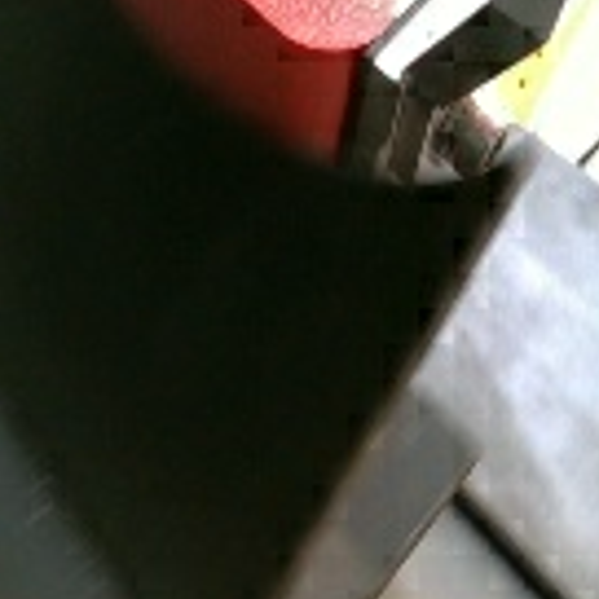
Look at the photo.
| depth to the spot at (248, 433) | 10.5 cm |
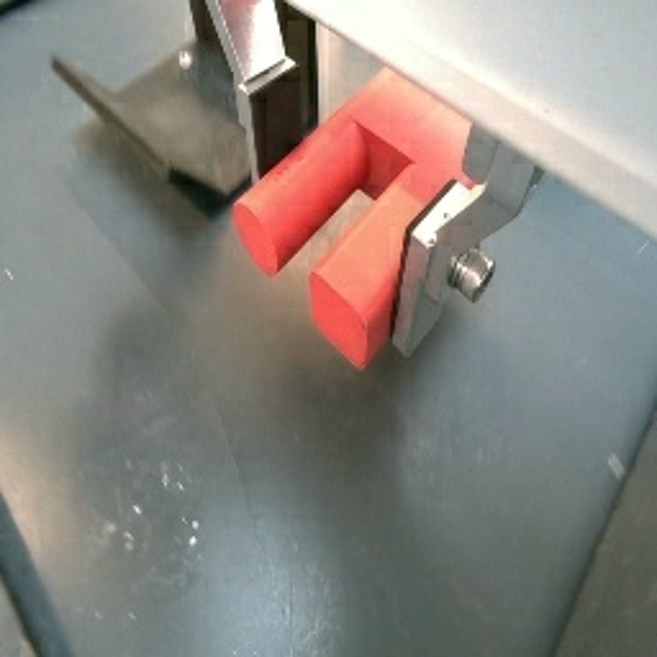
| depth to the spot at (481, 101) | 7.1 cm |
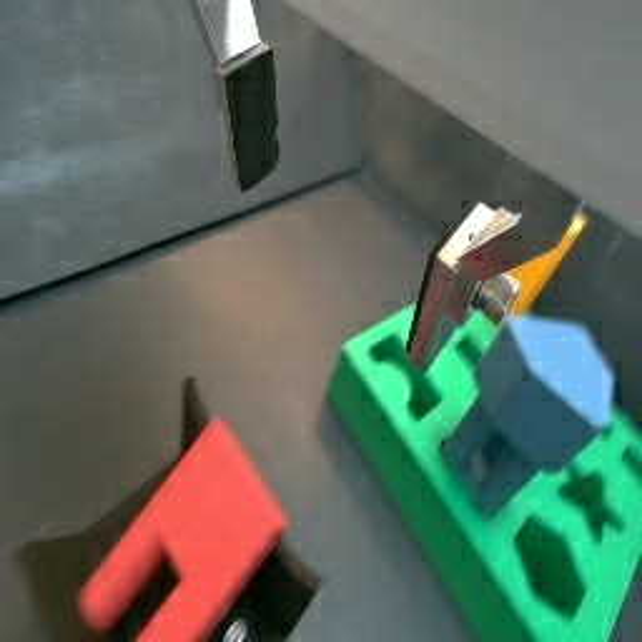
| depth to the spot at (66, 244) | 34.3 cm |
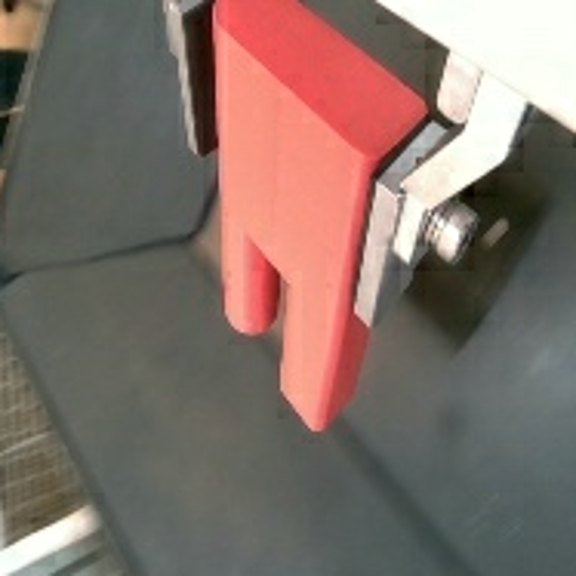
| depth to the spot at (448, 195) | 10.3 cm |
